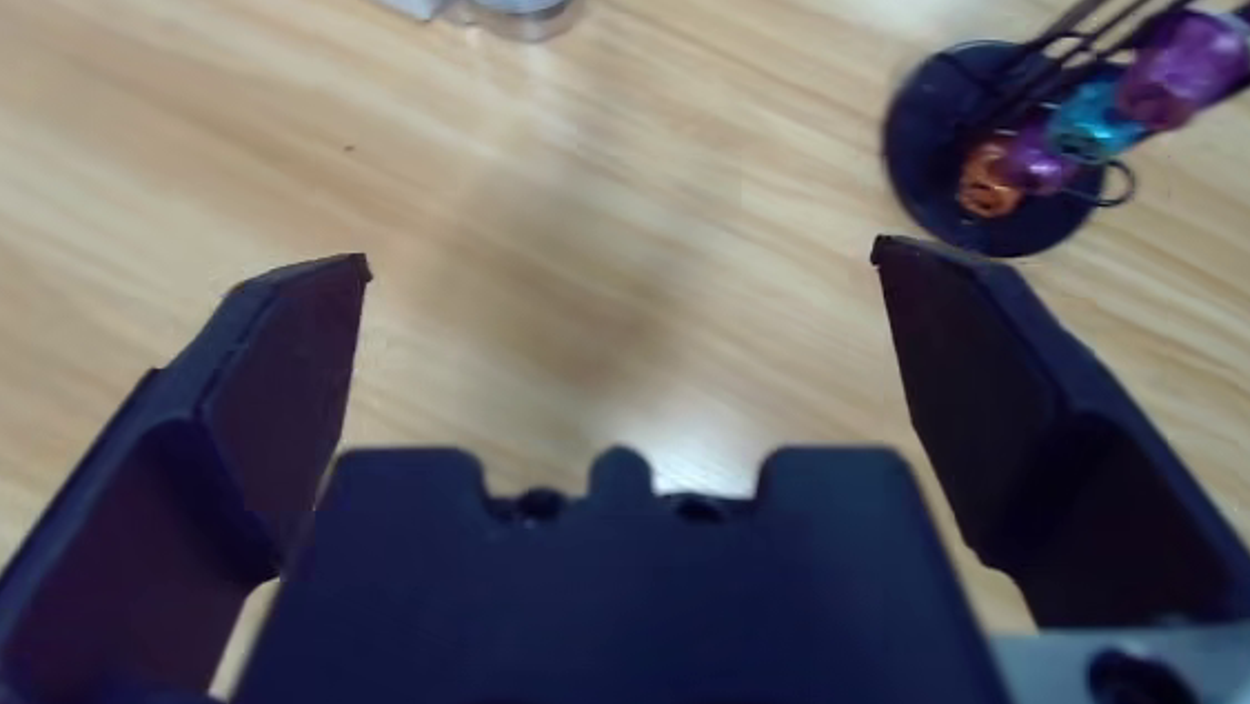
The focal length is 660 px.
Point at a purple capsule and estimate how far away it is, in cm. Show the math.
Position in the image: (1193, 56)
Edges: (1152, 35), (1212, 100)
Size in the image = √((1212 - 1152)² + (100 - 35)²) = 88 px
True size ≈ 2.6 cm
Depth = focal length × true size / size in the image = 660 × 2.6 / 88 = 19.5 cm
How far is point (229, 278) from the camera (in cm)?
30.8
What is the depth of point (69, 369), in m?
0.299
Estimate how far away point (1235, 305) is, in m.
0.320
